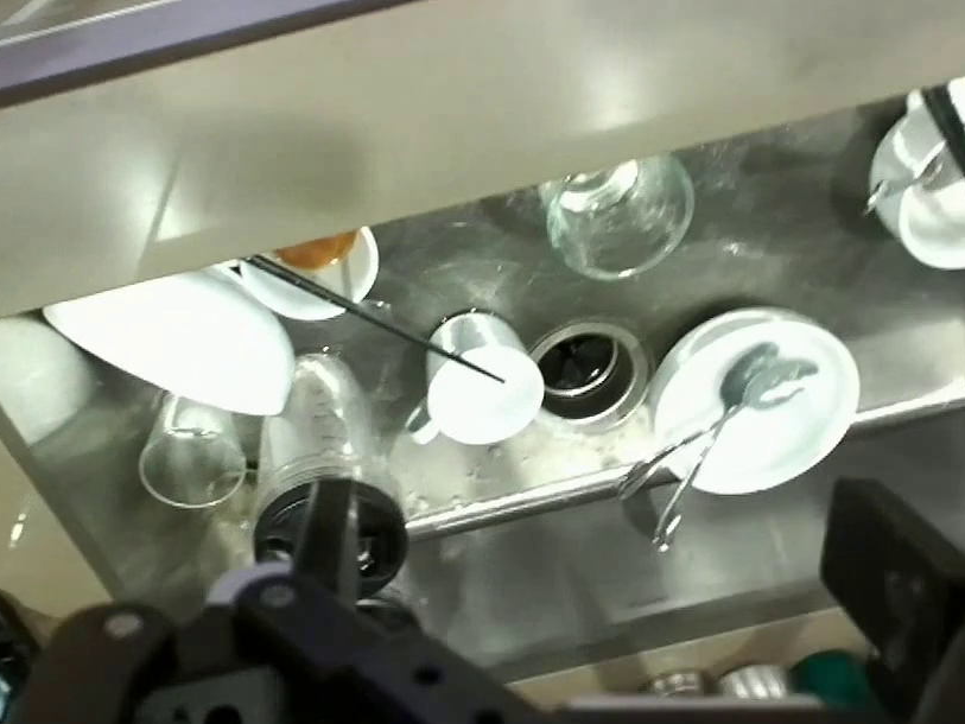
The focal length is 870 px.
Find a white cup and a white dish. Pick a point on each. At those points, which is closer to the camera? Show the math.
White cup: pixel (478, 411), depth ≈ 65.6 cm
White dish: pixel (177, 328), depth ≈ 54.7 cm
Depths: 54.7 < 65.6
Closer: white dish
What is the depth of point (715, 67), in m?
0.40
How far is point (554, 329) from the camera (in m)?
0.70
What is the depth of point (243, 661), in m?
0.11
